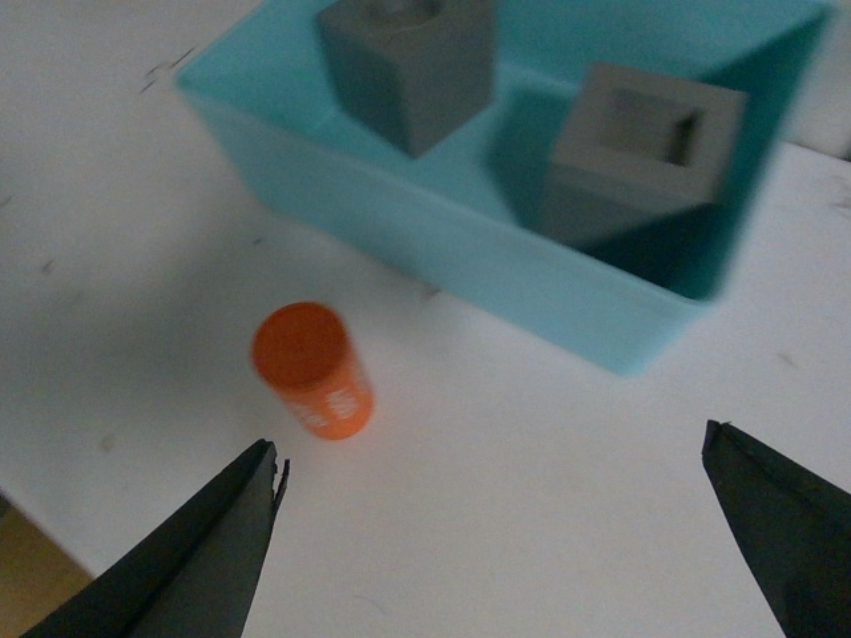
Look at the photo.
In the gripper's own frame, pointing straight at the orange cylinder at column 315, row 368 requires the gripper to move down.
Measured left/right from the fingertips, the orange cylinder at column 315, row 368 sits 5.7 centimeters left.
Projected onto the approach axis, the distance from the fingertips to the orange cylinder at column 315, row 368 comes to 11.8 centimeters.
